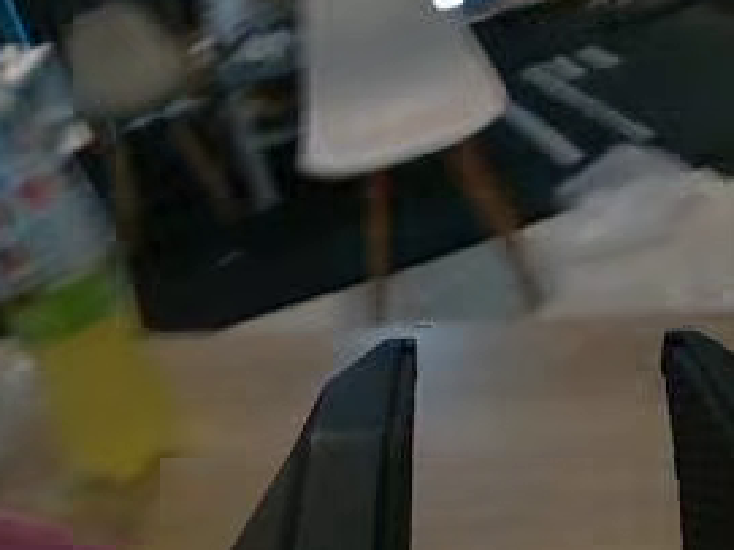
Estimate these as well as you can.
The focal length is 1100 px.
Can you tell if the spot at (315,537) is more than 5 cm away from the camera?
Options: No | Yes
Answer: Yes
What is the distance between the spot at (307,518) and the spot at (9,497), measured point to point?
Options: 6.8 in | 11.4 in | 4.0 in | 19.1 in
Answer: 19.1 in
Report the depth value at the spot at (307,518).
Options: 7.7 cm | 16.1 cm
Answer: 7.7 cm
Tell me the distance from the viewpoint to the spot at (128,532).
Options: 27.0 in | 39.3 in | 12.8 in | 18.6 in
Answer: 18.6 in
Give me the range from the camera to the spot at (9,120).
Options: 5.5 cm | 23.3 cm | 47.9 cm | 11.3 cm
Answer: 47.9 cm
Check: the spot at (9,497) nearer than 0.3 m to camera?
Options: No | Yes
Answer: No
